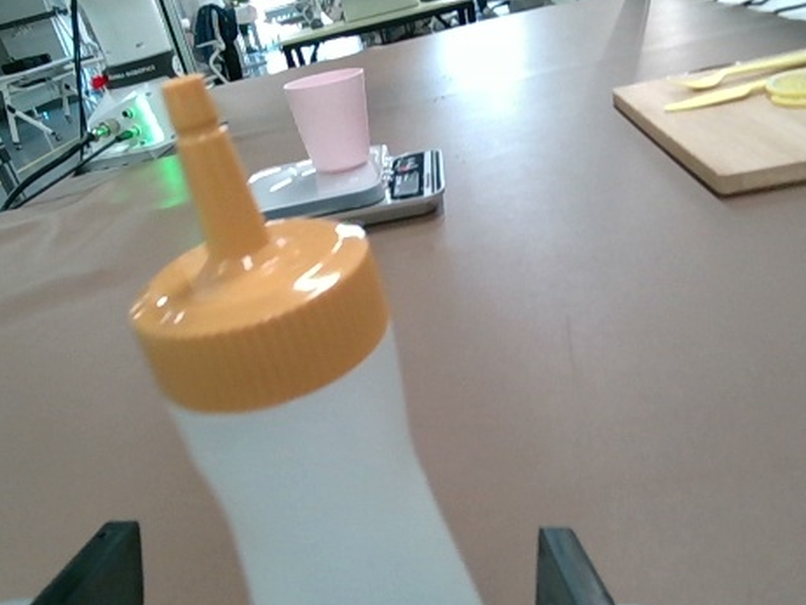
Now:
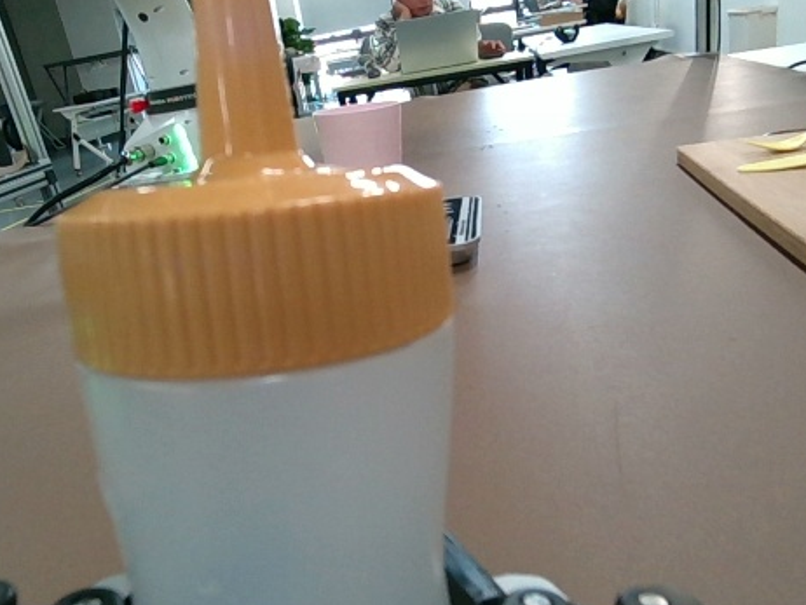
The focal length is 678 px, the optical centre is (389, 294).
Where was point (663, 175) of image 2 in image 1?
[601, 116]
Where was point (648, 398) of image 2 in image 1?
[592, 311]
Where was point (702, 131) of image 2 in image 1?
[635, 71]
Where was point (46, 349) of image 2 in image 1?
[69, 321]
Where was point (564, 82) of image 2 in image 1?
[507, 26]
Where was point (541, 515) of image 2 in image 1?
[515, 403]
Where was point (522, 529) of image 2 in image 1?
[502, 414]
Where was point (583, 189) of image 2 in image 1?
[531, 135]
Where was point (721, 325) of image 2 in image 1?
[649, 247]
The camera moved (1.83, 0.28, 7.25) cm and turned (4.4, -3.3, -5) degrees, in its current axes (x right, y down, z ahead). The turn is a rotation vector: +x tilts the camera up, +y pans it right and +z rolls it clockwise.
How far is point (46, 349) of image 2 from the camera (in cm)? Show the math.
Same point in image 1: (69, 321)
Lens distortion: small
Corrected for the turn = (69, 321) rotated by (-4.4, 3.3, 5) degrees = (111, 346)
Shift in x = 111 − 46 = 65 px
Pixels from centre = 111 − 389 = -278 px
Depth = (focal length × move right − pixels from centre × move ahead) ÷ shift = (678 × 1.83 − (-278) × 7.25) ÷ 65 = (1240.74 − (-2015.5)) ÷ 65 = 3256.24 ÷ 65 = 50.1 cm
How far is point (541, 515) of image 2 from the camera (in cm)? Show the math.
Same point in image 1: (515, 403)
Lens distortion: small
Corrected for the turn = (515, 403) rotated by (-4.4, 3.3, 5) degrees = (546, 472)
Shift in y = 472 − 515 = -43 px
Pixels from centre = 472 − 294 = 178 px
Depth = (focal length × move down − pixels from centre × move ahead) ÷ shift = (678 × 0.28 − 178 × 7.25) ÷ (-43) = (189.84 − 1290.5) ÷ (-43) = -1100.66 ÷ (-43) = 25.6 cm
